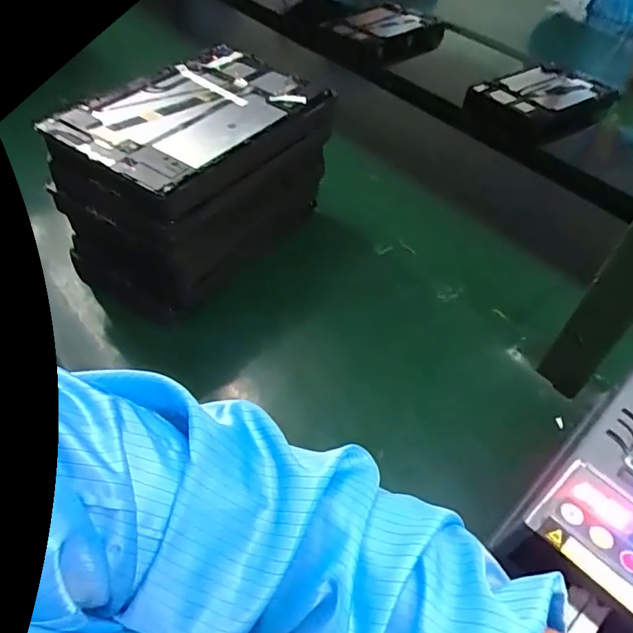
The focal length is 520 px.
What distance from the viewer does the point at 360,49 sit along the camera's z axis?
107.1cm

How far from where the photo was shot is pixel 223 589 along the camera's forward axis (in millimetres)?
233

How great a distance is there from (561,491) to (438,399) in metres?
0.213

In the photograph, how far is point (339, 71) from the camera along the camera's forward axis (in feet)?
3.296

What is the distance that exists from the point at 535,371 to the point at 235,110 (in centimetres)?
37.5

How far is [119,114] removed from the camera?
18.60 inches

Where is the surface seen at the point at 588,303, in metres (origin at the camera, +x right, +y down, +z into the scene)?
(0.218, -0.011, 0.420)

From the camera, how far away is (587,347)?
1.464ft

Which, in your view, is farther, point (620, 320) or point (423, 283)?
point (423, 283)

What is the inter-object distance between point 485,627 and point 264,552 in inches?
3.90

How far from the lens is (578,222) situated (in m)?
0.797

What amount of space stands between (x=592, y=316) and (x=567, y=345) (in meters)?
0.039

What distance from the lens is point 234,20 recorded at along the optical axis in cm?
131.6

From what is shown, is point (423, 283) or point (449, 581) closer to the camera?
point (449, 581)

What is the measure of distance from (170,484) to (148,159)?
0.941 ft

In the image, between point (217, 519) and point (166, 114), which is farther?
point (166, 114)

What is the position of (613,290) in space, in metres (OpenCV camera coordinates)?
(0.227, -0.020, 0.399)

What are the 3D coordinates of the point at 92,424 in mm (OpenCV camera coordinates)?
(-97, 47, 226)

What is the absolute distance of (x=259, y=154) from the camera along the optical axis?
1.536 feet

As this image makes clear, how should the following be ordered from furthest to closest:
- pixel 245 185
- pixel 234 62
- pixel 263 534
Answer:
pixel 234 62
pixel 245 185
pixel 263 534

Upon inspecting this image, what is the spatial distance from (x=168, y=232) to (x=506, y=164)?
608mm

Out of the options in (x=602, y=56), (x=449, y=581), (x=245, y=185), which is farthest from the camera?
(x=602, y=56)

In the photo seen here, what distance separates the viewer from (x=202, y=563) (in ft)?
0.745
